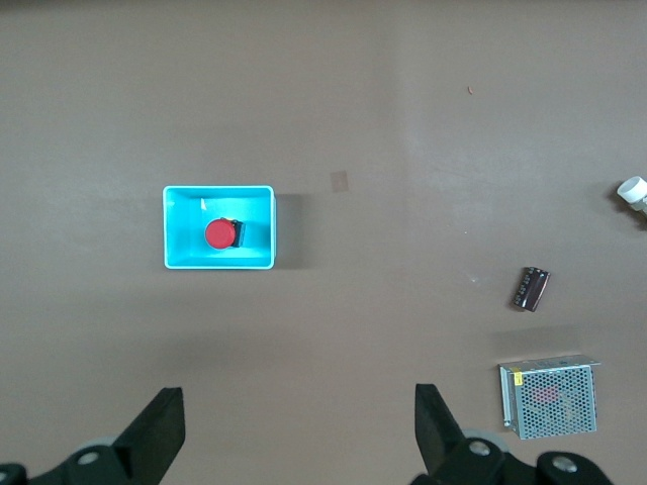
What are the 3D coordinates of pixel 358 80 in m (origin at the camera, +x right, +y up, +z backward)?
(0.046, 0.241, -0.566)

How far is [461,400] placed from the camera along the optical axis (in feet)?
1.934

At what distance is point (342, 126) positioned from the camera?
1.870ft

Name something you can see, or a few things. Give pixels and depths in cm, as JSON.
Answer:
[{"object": "box", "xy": [258, 228], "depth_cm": 58.1}, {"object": "button", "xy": [219, 234], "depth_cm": 50.2}]

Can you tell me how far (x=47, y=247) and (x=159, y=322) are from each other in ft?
0.669

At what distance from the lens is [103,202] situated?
58.1cm

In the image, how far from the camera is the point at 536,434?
0.559 m

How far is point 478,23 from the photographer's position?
21.98 inches

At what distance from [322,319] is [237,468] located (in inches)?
10.57

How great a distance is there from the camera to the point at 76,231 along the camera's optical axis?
0.583 m

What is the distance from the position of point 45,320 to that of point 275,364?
1.168 feet

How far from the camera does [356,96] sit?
0.567m

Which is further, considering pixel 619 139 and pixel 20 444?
pixel 20 444

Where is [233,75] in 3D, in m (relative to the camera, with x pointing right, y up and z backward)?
(-0.136, 0.250, -0.568)

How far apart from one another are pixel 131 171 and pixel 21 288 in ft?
0.810

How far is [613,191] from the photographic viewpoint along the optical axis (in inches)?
22.42
